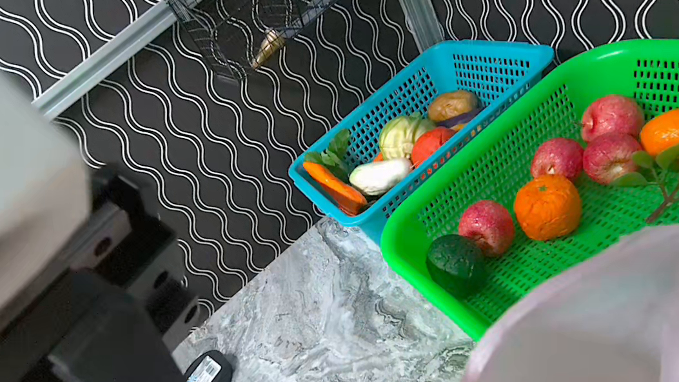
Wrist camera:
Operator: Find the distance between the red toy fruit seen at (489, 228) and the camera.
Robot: about 48.5 cm
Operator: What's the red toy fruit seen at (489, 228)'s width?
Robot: about 6.1 cm
